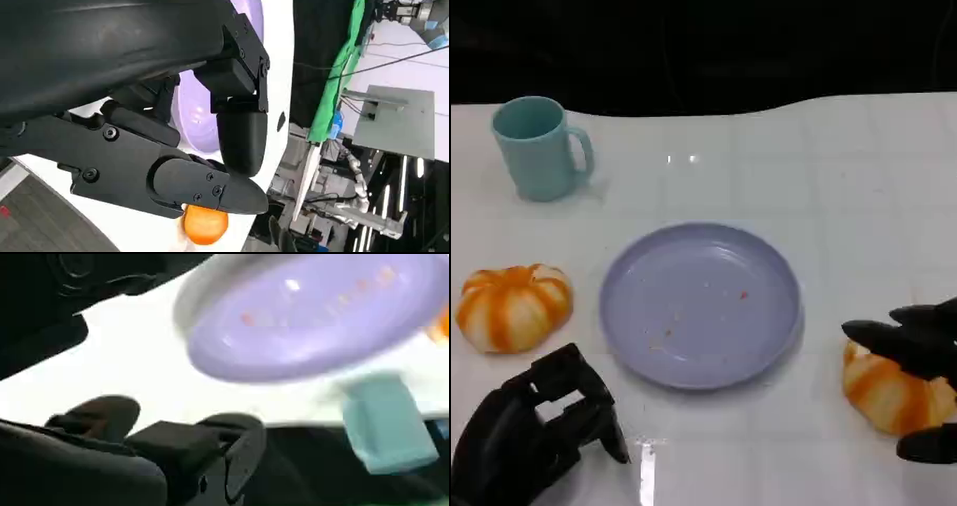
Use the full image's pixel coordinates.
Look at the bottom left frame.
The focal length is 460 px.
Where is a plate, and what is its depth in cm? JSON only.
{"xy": [319, 305], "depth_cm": 34.9}
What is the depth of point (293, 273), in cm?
30.8
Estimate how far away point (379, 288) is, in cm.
33.9
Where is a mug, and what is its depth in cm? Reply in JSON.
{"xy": [384, 423], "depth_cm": 51.1}
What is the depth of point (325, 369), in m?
0.422
